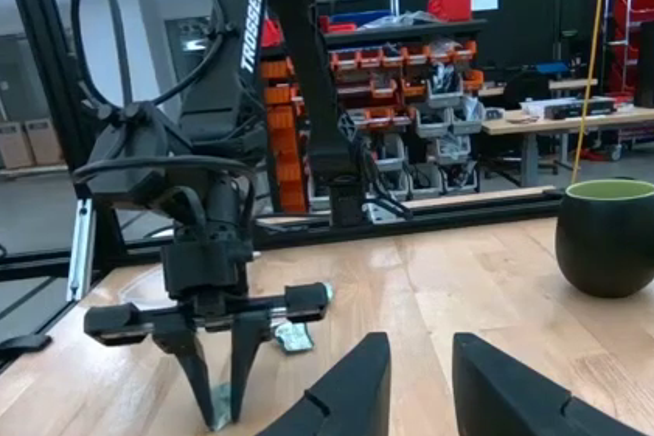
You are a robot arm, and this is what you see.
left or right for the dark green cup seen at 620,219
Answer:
Right.
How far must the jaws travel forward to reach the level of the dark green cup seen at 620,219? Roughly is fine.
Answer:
35 cm.
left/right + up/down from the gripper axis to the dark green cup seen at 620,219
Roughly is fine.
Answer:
Right 22 cm, down 7 cm.
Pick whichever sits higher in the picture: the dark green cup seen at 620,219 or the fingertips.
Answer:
The dark green cup seen at 620,219.
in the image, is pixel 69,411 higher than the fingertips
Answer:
No.
